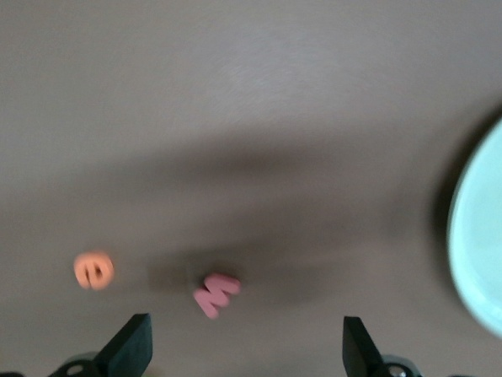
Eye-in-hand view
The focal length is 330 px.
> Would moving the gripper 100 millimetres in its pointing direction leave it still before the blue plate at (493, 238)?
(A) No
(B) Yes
(A) No
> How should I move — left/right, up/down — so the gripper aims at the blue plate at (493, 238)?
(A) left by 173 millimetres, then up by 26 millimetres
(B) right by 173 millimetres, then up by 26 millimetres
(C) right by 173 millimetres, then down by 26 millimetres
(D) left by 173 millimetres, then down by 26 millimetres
(B) right by 173 millimetres, then up by 26 millimetres
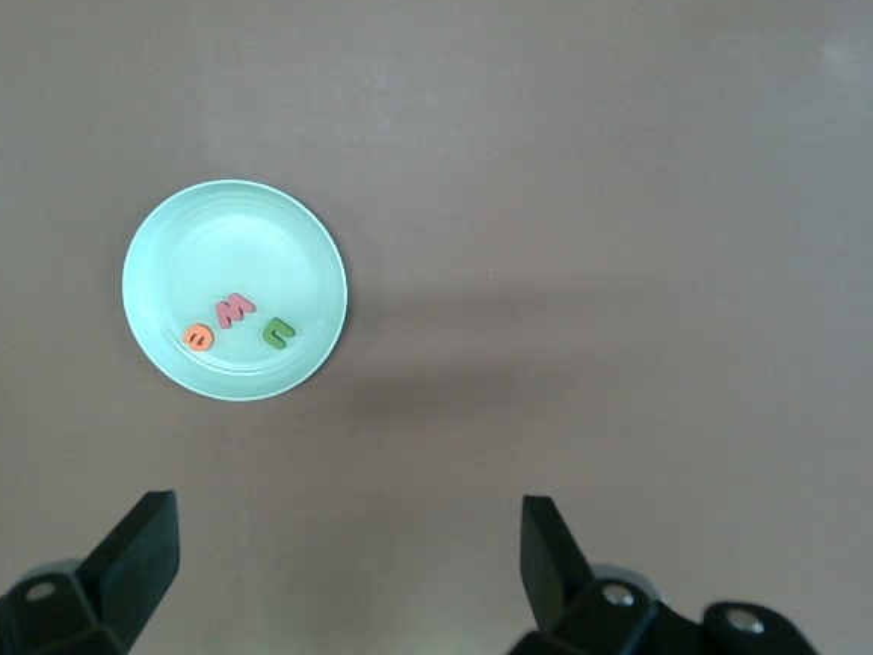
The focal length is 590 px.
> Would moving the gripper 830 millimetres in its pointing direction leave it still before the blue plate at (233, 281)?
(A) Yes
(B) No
(B) No
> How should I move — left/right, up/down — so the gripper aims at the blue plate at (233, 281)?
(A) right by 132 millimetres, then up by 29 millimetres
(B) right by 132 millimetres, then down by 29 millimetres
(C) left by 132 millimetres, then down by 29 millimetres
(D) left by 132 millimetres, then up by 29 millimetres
(D) left by 132 millimetres, then up by 29 millimetres
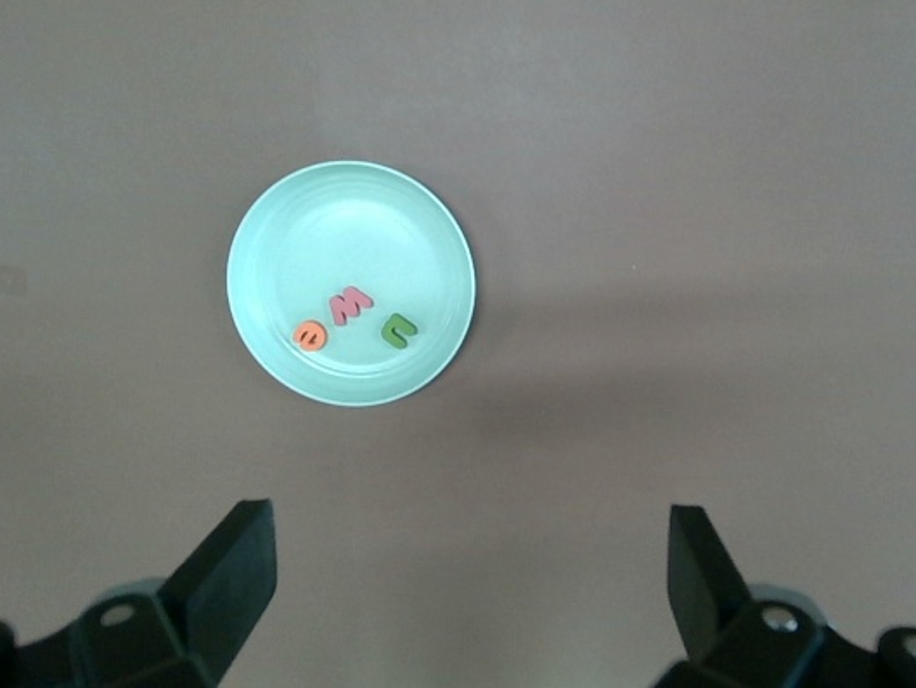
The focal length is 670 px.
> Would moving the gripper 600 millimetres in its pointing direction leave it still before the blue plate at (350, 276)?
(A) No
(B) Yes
(A) No
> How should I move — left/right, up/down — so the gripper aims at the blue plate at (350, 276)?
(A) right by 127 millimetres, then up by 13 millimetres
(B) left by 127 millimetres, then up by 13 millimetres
(B) left by 127 millimetres, then up by 13 millimetres
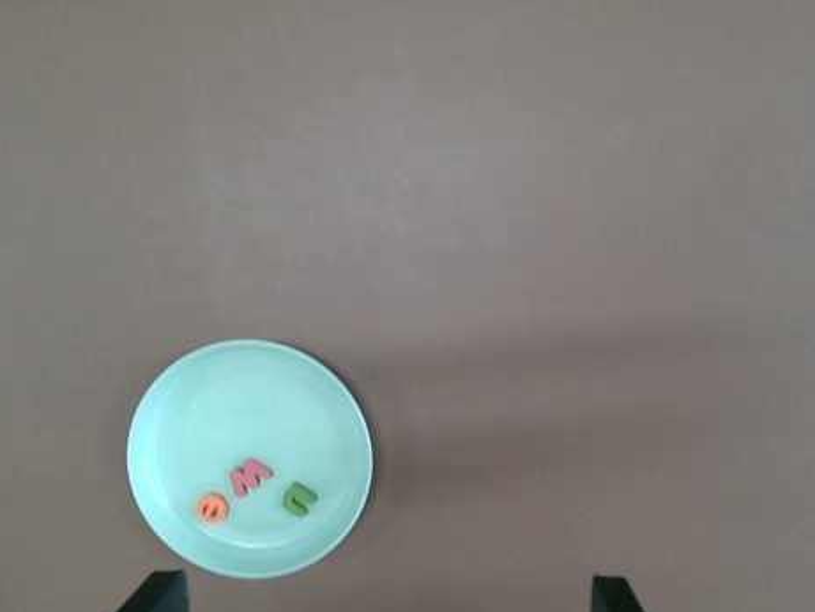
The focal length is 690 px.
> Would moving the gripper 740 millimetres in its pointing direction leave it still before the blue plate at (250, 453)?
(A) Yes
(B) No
(B) No
